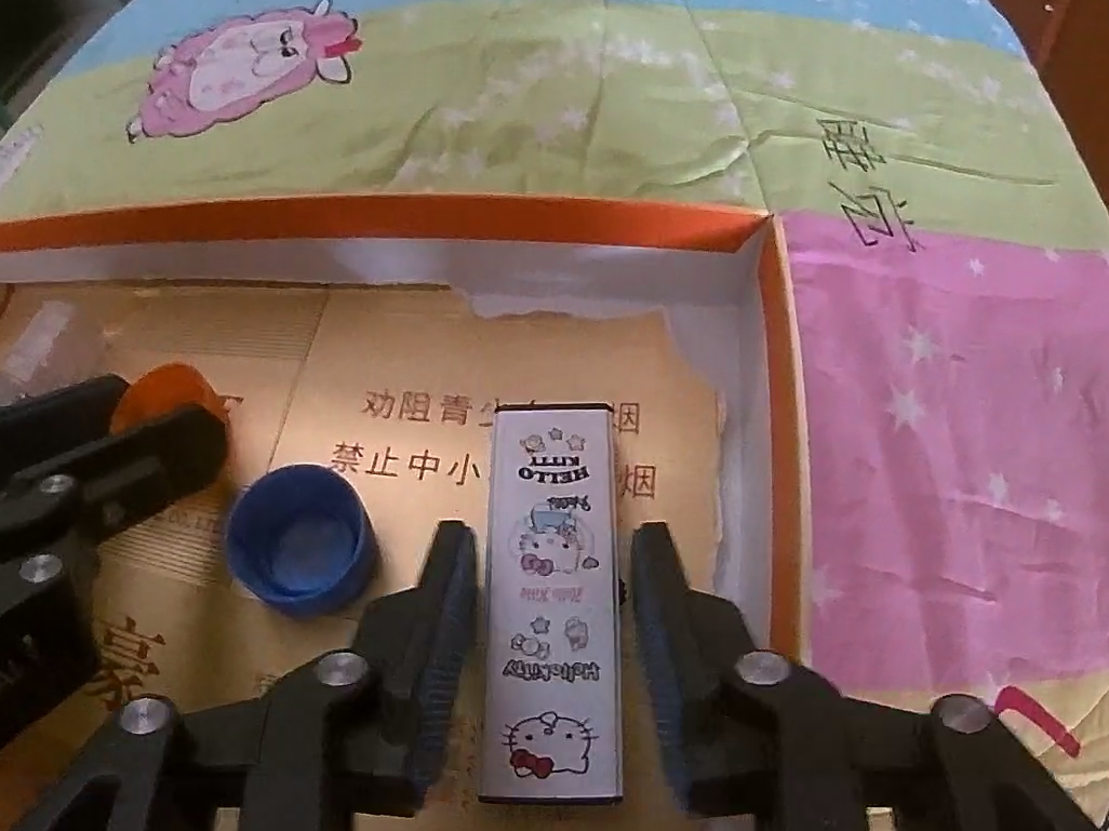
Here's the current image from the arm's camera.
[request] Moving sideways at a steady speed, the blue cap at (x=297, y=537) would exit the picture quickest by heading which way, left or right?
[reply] left
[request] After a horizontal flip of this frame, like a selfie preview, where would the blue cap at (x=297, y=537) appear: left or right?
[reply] right
